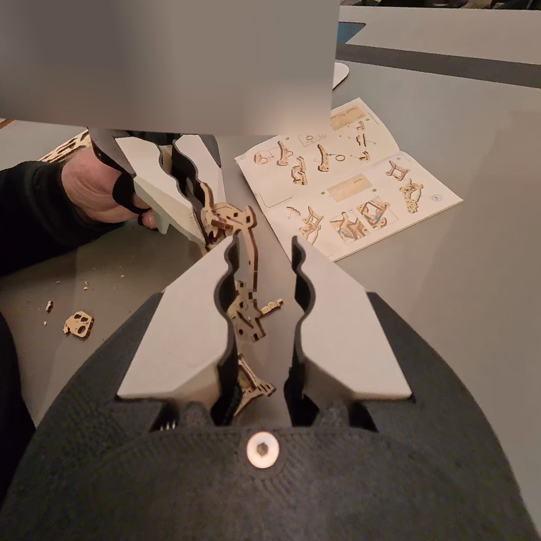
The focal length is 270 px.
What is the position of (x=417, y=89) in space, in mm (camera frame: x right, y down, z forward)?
(186, -229, 338)

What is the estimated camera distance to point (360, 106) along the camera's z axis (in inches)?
12.12

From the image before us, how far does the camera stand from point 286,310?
0.227 m

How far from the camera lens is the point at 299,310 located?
0.224 meters

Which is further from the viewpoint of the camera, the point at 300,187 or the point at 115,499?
the point at 300,187

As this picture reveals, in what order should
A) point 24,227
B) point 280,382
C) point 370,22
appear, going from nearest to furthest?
1. point 280,382
2. point 24,227
3. point 370,22

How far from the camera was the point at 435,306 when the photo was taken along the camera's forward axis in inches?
8.07

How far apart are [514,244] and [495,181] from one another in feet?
0.228

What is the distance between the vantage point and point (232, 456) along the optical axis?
0.049 meters

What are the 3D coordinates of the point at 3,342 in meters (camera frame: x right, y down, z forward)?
(-0.251, 0.068, 0.251)

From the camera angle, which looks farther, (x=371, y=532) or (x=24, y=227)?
(x=24, y=227)

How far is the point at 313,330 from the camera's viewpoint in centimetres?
8.0

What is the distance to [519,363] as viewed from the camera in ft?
0.580

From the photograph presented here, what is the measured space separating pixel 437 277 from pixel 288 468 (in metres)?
0.214

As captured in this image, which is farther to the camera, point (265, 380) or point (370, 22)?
point (370, 22)

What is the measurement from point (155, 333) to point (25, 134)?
674 millimetres

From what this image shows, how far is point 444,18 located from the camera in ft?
1.350

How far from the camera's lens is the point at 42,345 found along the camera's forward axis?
257mm

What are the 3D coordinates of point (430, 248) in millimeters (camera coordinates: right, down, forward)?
(135, -18, 229)

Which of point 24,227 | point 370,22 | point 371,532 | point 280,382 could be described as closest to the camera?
point 371,532

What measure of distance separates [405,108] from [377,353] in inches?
14.19

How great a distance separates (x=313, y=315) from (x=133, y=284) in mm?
242

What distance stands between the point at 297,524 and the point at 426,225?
9.92 inches
